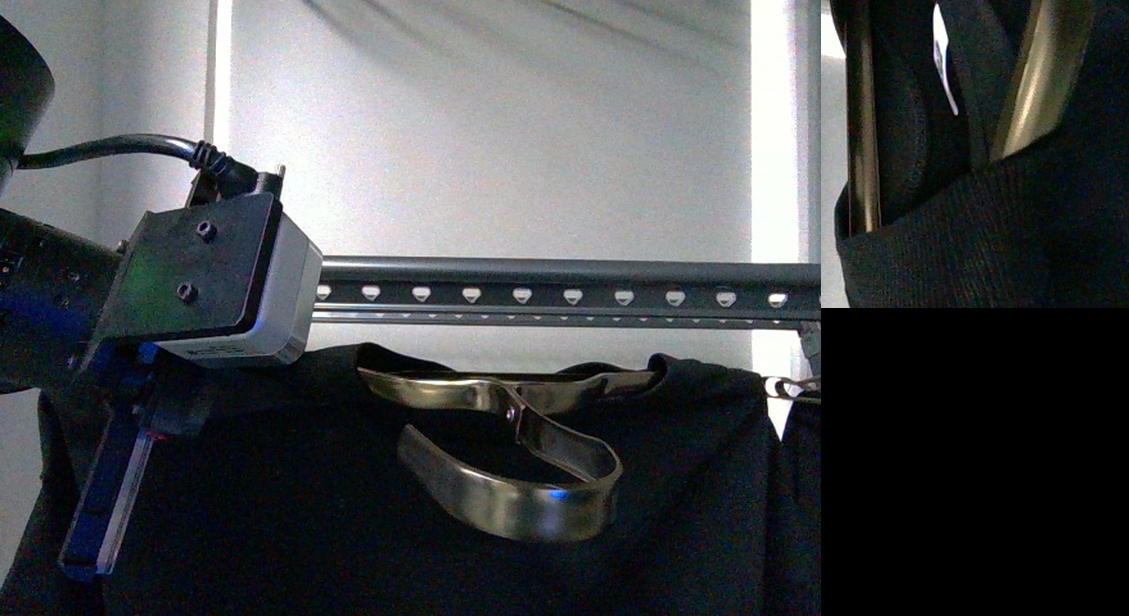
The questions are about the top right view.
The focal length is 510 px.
(1) Please tell me the depth of the collar @ 939,249 as seen from the camera. In millimeters, please.
Solution: approximately 69mm
(2) Say the depth of the surface at 991,45. In millimeters, please.
Solution: approximately 104mm
(3) Find the depth of the surface at 1028,92. In millimeters, please.
Solution: approximately 78mm
(4) How much distance lies between the surface at 1050,3 and the collar @ 939,249, point to point? In millimeters, please.
Solution: approximately 41mm
(5) Using depth, how far is the surface at 991,45 from the surface at 1028,92? In millimeters, please.
Solution: approximately 29mm
(6) Estimate how far from the lens the surface at 996,147 is. In millimeters, please.
Solution: approximately 76mm
